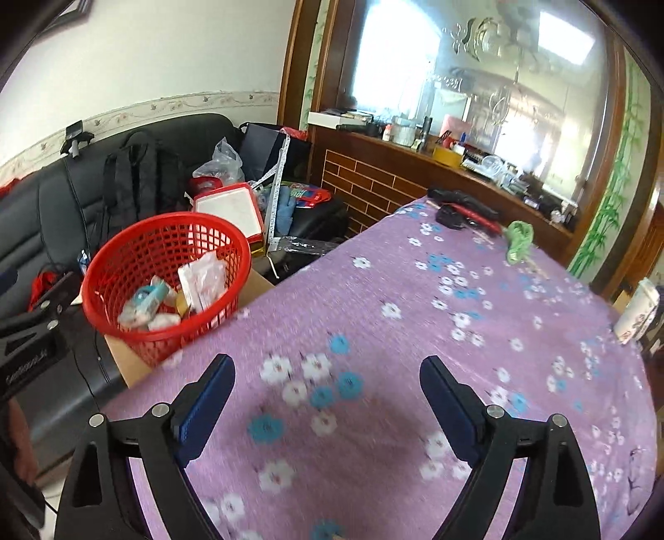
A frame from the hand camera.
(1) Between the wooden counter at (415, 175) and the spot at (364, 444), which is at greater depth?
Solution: The wooden counter at (415, 175).
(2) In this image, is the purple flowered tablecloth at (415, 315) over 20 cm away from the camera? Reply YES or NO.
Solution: YES.
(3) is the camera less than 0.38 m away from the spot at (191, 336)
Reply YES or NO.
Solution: YES.
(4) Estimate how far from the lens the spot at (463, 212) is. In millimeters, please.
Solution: 521 mm.
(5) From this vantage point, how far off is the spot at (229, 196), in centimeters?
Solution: 81.7 cm.
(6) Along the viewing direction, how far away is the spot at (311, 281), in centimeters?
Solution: 29.6 cm.
